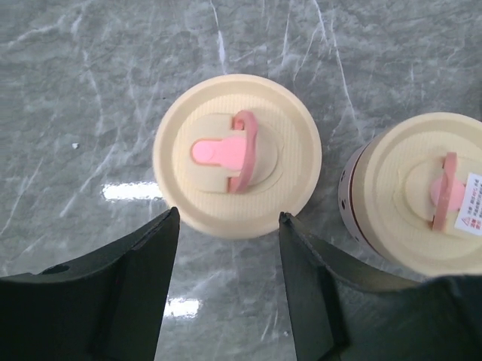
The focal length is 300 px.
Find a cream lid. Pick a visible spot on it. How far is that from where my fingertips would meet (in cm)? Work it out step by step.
Where the fingertips would meet: at (228, 217), depth ≈ 14.9 cm
Cream lid: at (193, 186), depth ≈ 20.3 cm
Ahead = object depth - fingertip depth = 20.3 - 14.9 = 5.4 cm
Right of the fingertips ≈ -2.6 cm
Down from the fingertips ≈ -1.5 cm
Straight-line distance = √(ahead² + right² + down²) = √(5.4² + (-2.6)² + (-1.5)²) = 6.2 cm
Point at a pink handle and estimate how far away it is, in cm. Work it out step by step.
Position in the image: (439, 222)
Edges: (437, 230), (452, 153)
Size in pixels = √((452 - 437)² + (230 - 153)²) = 78 px
Actual size ≈ 5.4 cm
Depth = focal length · actual size / size in pixels = 300 · 5.4 / 78 = 20.8 cm
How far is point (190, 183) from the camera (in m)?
0.20
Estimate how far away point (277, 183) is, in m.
0.20
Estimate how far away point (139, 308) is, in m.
0.10
